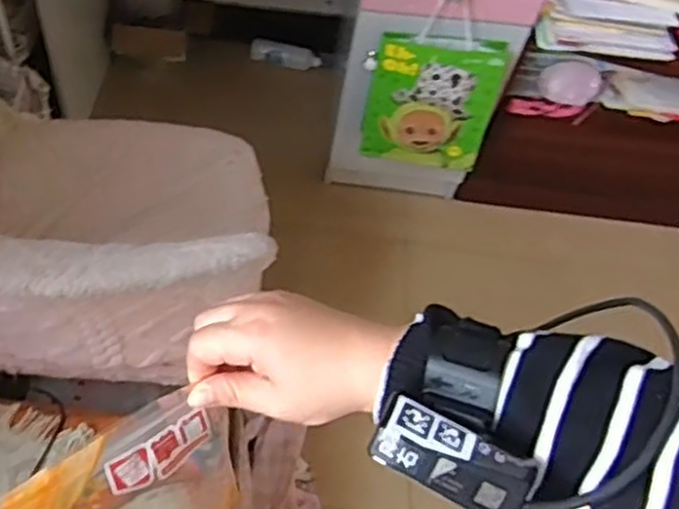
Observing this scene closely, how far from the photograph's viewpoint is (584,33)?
4.102 feet

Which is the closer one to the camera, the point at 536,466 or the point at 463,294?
the point at 536,466

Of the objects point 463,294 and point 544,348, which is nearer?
point 544,348

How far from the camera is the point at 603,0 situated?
1207 mm

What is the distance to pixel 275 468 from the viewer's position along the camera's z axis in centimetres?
129.3

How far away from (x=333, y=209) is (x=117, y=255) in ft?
3.25

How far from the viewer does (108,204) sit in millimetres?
1035

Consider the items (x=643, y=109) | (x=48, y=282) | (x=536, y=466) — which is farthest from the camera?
(x=643, y=109)

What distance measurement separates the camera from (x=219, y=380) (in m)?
0.42

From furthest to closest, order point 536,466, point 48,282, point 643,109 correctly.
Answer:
point 643,109 → point 48,282 → point 536,466

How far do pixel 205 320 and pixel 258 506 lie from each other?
950 millimetres

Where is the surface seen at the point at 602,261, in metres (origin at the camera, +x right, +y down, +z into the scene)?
(0.559, 0.005, 1.728)

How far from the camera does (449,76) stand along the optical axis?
132.2cm

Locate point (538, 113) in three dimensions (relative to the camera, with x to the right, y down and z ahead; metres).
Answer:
(0.392, -0.294, 1.543)

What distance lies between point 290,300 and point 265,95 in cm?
156.1

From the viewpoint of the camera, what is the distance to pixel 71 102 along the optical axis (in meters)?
1.56

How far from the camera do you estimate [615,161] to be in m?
1.65

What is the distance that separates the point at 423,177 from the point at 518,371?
135.5 cm

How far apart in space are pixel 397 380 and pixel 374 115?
1.05 m

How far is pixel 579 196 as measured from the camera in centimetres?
169.6

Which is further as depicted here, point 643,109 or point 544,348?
point 643,109

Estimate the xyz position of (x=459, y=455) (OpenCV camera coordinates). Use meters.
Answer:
(0.050, 0.088, 0.348)

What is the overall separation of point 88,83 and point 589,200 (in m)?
1.19
